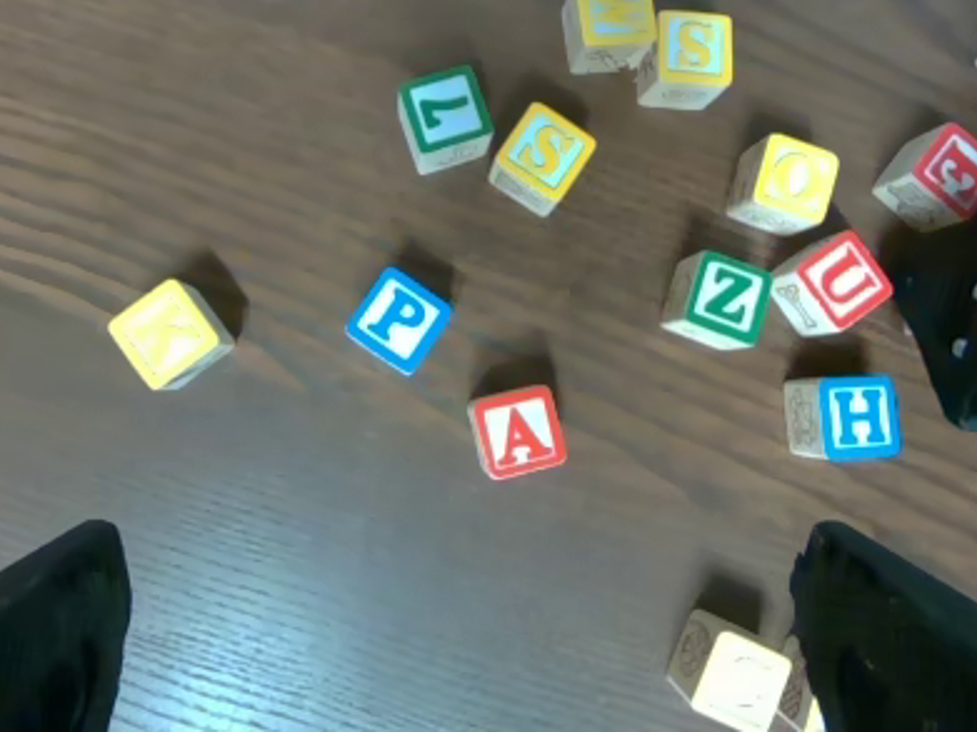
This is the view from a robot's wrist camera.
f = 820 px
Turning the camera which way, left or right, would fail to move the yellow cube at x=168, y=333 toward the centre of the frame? right
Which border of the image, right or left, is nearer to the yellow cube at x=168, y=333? left
